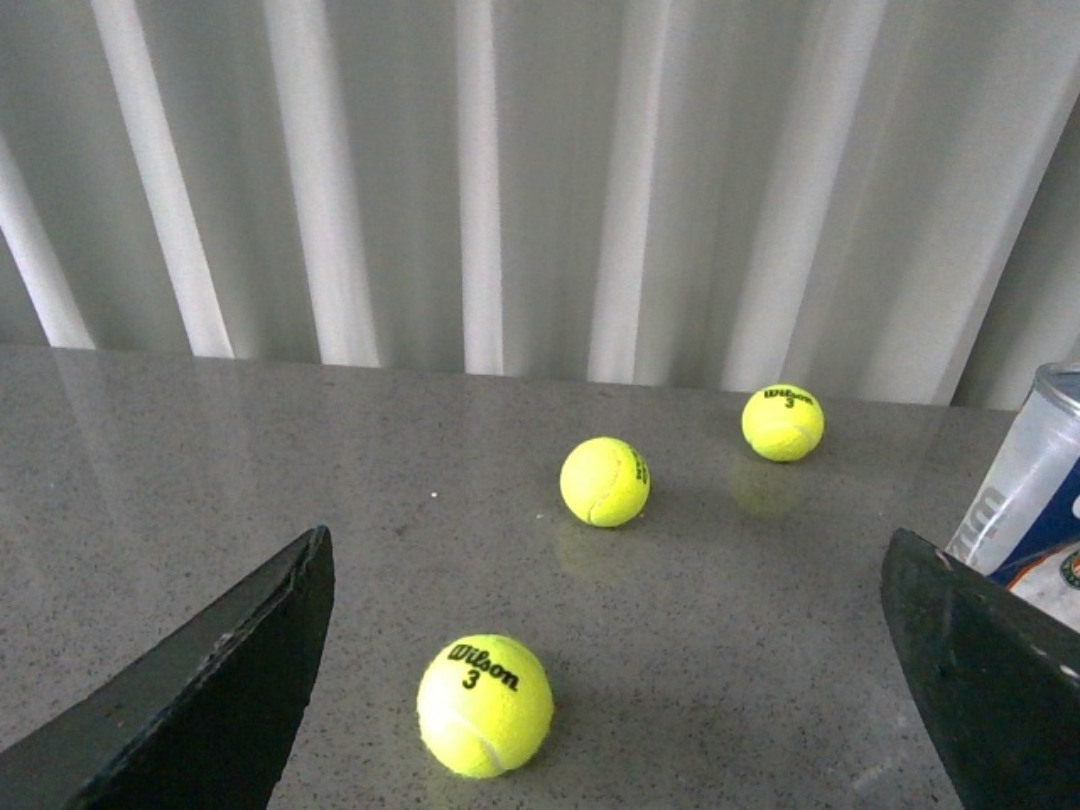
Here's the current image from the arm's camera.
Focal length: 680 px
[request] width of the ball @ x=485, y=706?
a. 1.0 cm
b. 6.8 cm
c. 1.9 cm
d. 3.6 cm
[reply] b.
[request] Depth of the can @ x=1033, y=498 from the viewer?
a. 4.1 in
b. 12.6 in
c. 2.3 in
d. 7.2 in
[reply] b.
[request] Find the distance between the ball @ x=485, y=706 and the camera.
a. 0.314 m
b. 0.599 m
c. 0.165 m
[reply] a.
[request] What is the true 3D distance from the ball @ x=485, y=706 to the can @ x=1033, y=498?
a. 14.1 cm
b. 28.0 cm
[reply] b.
